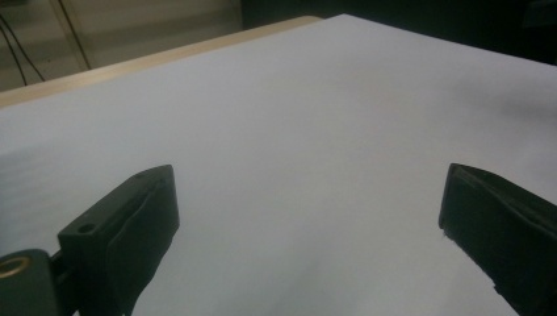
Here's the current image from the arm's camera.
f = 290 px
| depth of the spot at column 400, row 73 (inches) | 15.6 |
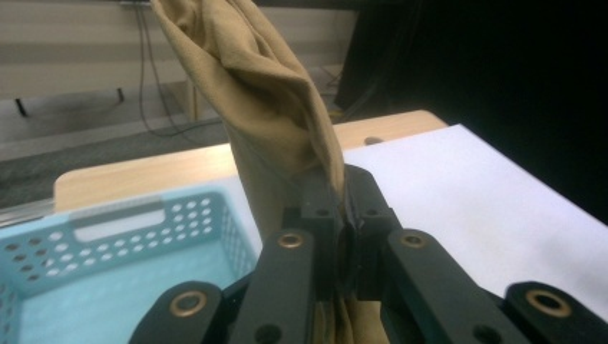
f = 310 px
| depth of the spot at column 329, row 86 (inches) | 79.6 |
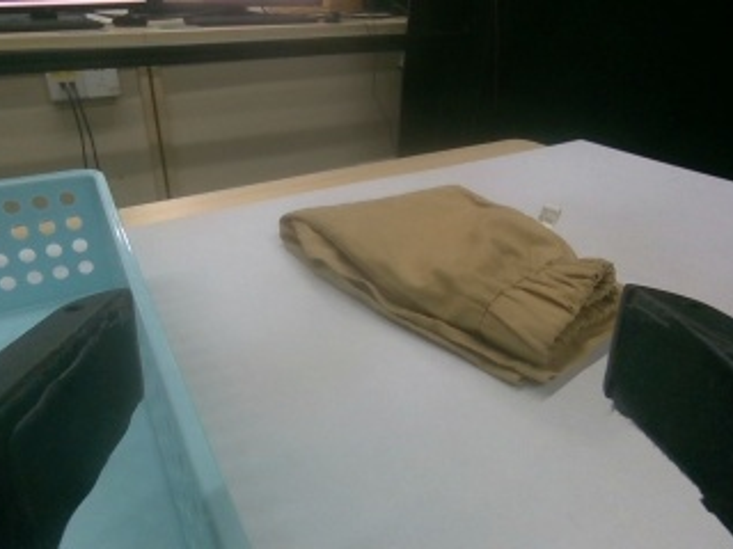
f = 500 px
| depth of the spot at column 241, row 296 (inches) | 13.0 |
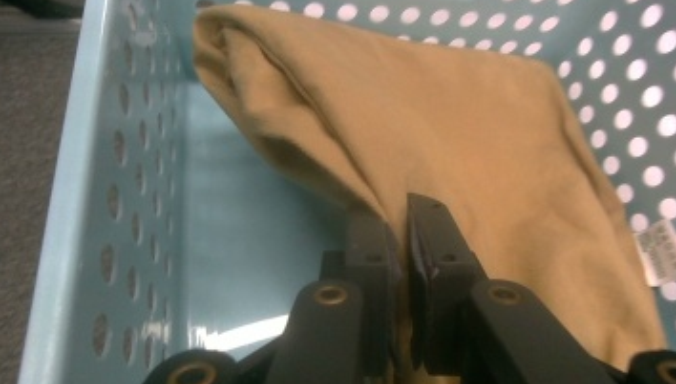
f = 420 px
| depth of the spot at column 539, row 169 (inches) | 7.4 |
